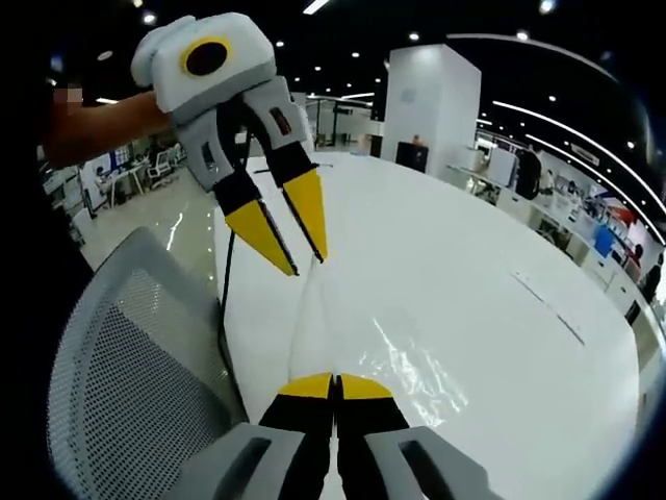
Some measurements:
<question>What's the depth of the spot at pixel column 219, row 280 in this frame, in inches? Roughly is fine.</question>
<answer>Roughly 13 in.</answer>
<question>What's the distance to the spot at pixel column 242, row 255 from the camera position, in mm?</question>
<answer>Roughly 393 mm.</answer>
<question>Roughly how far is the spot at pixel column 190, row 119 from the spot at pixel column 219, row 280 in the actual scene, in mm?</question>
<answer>Roughly 282 mm.</answer>
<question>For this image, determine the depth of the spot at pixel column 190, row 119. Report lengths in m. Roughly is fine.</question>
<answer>Roughly 0.10 m.</answer>
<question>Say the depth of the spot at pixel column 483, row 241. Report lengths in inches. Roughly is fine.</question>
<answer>Roughly 21 in.</answer>
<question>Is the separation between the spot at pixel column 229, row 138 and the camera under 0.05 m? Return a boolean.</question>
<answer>False</answer>
